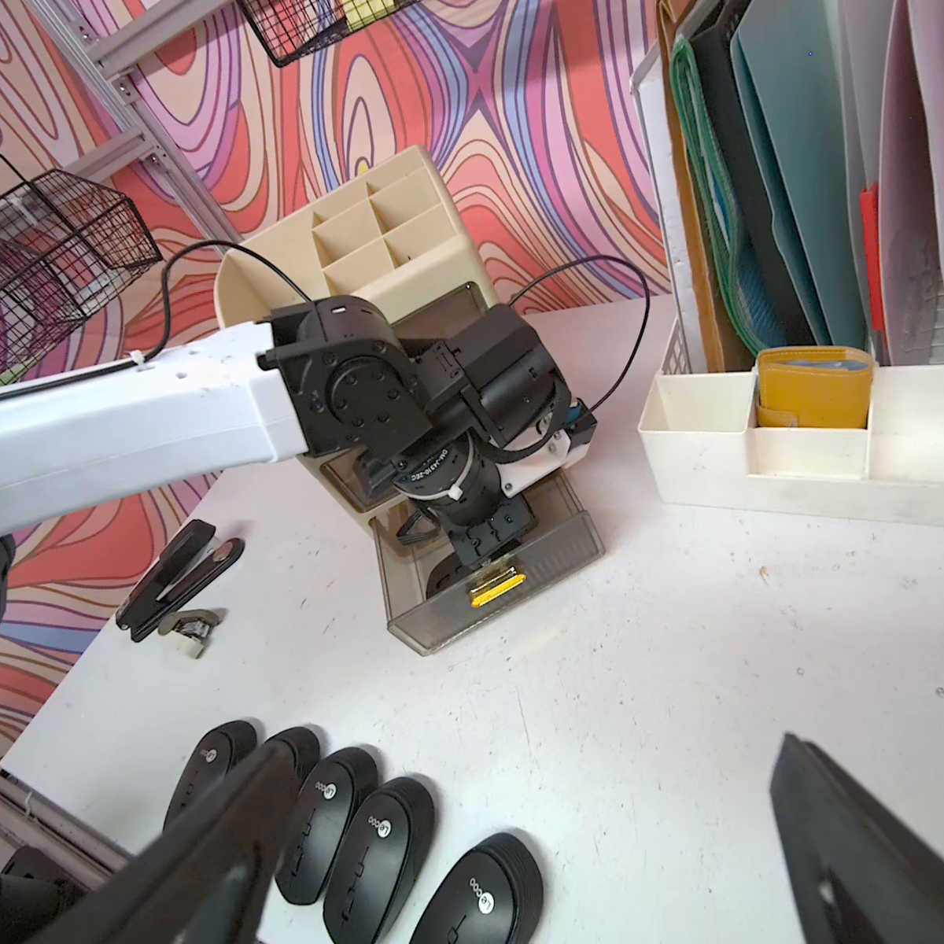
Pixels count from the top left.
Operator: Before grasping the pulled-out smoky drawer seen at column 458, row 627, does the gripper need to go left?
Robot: Yes.
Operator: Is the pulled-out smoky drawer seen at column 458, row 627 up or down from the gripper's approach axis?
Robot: down
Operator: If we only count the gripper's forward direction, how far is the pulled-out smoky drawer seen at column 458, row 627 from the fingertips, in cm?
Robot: 29.7
